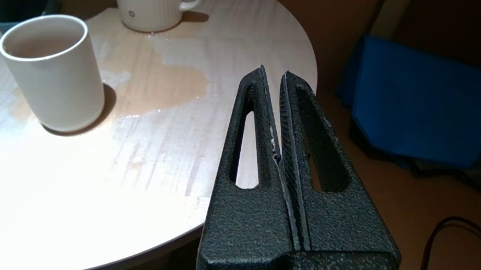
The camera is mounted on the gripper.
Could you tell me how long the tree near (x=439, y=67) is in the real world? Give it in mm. Not in frame.
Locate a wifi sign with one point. No wifi sign in this image.
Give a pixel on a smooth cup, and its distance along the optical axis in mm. (x=54, y=72), 304 millimetres
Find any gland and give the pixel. Not in the image.
